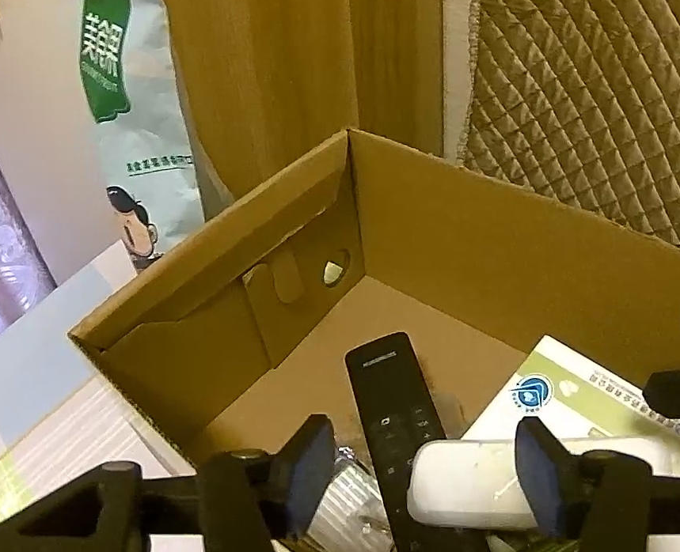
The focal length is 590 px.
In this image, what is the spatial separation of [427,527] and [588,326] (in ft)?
0.51

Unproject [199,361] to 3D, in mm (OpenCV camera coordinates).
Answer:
(-83, 49, 337)

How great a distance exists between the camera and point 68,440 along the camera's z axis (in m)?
0.37

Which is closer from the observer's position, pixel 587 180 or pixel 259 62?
pixel 259 62

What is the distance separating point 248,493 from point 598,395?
20.2 cm

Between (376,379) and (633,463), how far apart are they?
232 mm

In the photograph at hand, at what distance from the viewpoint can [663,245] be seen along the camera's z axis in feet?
0.82

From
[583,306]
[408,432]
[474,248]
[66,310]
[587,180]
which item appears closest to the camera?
[408,432]

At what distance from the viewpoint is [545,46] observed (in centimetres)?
65.0

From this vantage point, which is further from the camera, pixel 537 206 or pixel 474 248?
pixel 474 248

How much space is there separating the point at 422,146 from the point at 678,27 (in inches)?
18.10

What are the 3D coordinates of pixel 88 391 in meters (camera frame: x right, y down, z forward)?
(-0.188, 0.083, 0.402)

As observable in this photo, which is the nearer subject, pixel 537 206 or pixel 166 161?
pixel 537 206

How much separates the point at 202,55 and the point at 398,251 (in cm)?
29.4

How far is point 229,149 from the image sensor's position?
0.62m

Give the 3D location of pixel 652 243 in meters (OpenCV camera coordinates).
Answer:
(0.149, -0.016, 0.255)

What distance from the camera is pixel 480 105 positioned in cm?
75.5

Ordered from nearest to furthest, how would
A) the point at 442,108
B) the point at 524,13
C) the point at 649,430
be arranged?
the point at 649,430 < the point at 524,13 < the point at 442,108

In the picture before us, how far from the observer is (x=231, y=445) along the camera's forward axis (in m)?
0.36

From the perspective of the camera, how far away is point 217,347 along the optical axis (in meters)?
0.35

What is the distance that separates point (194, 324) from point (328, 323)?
0.12 meters

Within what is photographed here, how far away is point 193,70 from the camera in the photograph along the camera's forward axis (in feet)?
1.76

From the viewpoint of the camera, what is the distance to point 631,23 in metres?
0.56
